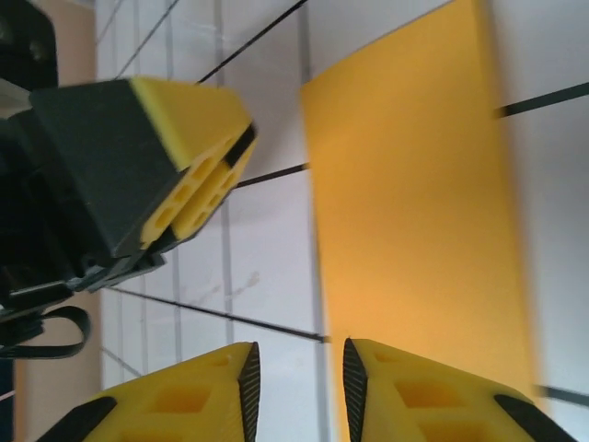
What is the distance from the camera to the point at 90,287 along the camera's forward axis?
0.424 ft

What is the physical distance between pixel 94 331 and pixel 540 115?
0.67 meters

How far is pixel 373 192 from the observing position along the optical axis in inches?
7.05

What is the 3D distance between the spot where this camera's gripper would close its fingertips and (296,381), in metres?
0.14

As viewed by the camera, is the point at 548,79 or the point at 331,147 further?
the point at 331,147

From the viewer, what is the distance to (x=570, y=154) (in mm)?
119

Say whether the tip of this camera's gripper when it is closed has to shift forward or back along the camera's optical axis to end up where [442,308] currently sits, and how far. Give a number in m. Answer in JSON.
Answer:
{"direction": "forward", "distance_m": 0.060}

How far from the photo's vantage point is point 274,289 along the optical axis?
0.787 feet

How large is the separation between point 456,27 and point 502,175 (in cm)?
6.4

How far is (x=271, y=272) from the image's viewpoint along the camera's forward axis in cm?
24.1

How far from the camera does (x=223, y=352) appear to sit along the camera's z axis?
0.08 metres

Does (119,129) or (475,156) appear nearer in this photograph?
(119,129)

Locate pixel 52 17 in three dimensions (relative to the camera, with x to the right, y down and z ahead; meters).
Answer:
(-0.407, -0.350, 0.607)

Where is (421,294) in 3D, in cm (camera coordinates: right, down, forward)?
(5.6, 3.1, 16.0)

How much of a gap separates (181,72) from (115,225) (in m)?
0.28

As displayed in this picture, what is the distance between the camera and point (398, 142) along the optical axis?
16.8 cm

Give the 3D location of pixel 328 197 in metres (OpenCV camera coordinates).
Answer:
(0.019, -0.015, 0.203)

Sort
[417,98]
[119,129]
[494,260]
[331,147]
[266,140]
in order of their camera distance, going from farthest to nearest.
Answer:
[266,140] > [331,147] > [417,98] > [494,260] > [119,129]

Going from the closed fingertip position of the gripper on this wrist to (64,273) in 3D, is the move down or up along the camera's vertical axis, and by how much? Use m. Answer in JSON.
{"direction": "up", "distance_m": 0.018}

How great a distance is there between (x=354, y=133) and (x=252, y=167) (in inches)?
3.69

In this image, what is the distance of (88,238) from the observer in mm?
124

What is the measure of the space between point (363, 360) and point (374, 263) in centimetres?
10.6

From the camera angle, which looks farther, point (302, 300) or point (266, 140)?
point (266, 140)

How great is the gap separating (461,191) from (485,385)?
97 millimetres

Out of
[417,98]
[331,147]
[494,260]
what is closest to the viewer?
[494,260]

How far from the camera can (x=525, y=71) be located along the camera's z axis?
0.13 m

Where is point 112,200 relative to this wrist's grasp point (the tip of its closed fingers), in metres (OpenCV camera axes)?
(-0.060, -0.042, 0.023)
